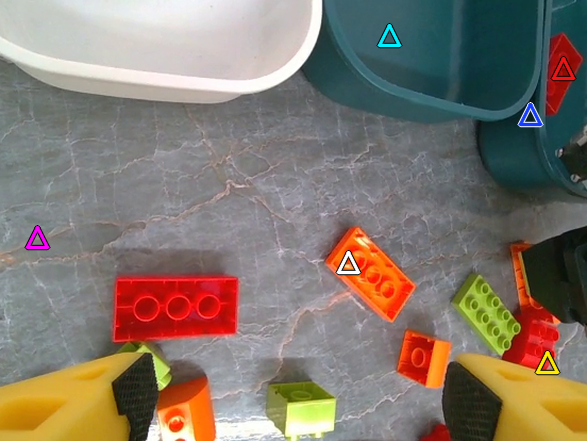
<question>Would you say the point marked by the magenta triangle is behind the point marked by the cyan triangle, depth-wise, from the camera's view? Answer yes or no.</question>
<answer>No</answer>
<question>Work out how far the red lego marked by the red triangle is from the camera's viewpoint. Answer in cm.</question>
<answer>Close to 34.9 cm.</answer>
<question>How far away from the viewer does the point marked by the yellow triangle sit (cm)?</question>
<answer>It's about 33.8 cm away.</answer>
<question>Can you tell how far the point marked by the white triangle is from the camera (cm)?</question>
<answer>I'd say 27.5 cm.</answer>
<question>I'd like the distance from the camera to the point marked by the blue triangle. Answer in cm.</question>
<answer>It's 28.0 cm away.</answer>
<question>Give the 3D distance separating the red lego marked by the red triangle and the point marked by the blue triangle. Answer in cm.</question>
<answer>It's about 11.1 cm.</answer>
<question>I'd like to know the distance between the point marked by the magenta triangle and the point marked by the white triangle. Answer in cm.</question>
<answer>About 17.9 cm.</answer>
